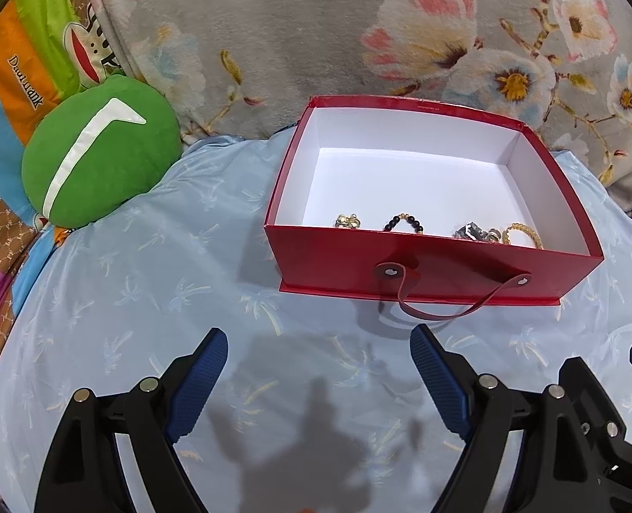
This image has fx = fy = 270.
Prompt: At what distance from the camera does the spot at pixel (434, 192) appear in centimetres? Digits only.
Response: 32.0

Prompt: Quick one: the spot at pixel (490, 78) or the green round cushion seen at (100, 151), which is farther out from the camera?
Response: green round cushion seen at (100, 151)

Prompt: which one closer to camera, the grey floral blanket seen at (317, 38) or the red box seen at (426, 264)?
Response: red box

Prompt: The spot at pixel (139, 257) or the spot at pixel (444, 268): which one is farther away from the camera?
Response: spot at pixel (139, 257)

Prompt: Depth estimate for the spot at pixel (450, 314), please. I need it in centimetres. Digits only.
Response: 22.6

Prompt: Which of the two, the spot at pixel (274, 482) or the spot at pixel (328, 345), is further from the camera?
Response: spot at pixel (328, 345)

